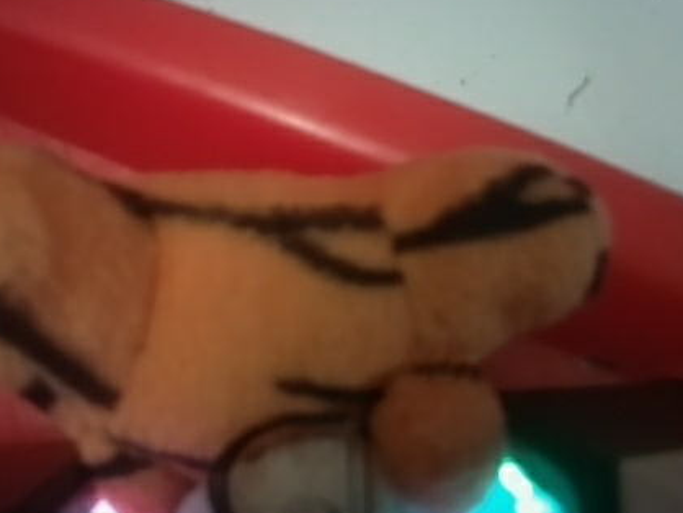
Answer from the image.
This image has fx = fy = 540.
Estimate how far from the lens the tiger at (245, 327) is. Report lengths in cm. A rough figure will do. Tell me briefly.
It's 4 centimeters away.
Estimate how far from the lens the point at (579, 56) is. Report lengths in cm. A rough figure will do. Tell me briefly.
It's 8 centimeters away.
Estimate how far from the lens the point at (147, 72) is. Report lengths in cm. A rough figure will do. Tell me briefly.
It's 6 centimeters away.
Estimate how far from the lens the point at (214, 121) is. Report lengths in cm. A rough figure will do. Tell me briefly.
It's 6 centimeters away.
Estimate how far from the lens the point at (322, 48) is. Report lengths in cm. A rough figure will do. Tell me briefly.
It's 8 centimeters away.
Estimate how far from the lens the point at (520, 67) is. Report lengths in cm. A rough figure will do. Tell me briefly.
It's 8 centimeters away.
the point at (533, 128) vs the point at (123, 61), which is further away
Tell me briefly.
Looks like the point at (533, 128).
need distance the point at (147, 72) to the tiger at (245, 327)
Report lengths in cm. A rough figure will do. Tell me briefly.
I get 4 centimeters.
